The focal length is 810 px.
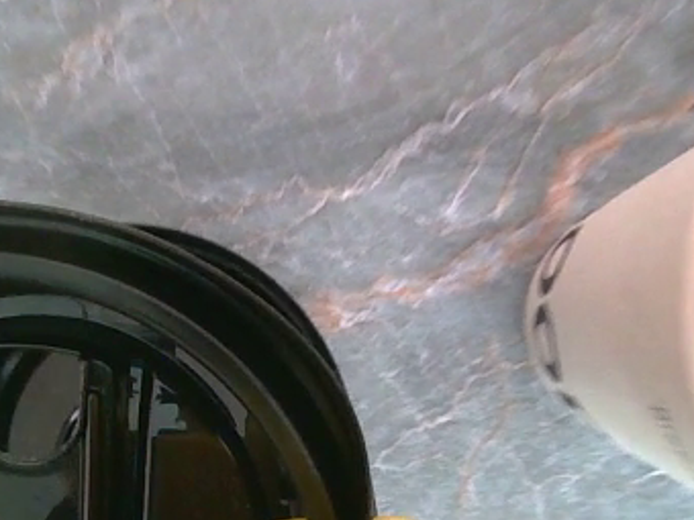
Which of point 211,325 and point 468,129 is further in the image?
point 468,129

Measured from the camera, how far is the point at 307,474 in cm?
9.4

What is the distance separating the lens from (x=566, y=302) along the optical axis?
0.578 ft

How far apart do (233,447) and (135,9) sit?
0.480ft

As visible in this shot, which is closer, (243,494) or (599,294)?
(243,494)

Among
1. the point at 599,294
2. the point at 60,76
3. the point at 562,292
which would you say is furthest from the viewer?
the point at 60,76

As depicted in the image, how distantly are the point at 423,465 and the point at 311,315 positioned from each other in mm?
50

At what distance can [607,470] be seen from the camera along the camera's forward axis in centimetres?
21.8

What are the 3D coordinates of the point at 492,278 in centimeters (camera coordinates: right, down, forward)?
(4.0, 0.5, 21.9)

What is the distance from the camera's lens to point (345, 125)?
21.9 cm

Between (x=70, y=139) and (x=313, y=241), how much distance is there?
70 millimetres

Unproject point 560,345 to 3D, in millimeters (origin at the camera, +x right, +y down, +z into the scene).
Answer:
(48, 19, 181)

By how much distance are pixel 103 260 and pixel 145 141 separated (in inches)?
4.87

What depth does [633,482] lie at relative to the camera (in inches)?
8.60

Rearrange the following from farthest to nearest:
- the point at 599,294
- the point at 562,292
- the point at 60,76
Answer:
the point at 60,76 > the point at 562,292 > the point at 599,294

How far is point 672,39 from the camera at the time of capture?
23.1 centimetres

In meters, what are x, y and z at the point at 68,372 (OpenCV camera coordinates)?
(-0.040, 0.016, 0.113)

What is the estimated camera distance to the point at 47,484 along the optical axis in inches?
4.47

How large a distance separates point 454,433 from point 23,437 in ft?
0.416

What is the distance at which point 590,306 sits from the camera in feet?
0.521

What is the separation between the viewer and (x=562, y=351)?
0.182m

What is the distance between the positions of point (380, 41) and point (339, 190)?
0.043m

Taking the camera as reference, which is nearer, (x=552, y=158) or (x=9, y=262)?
(x=9, y=262)
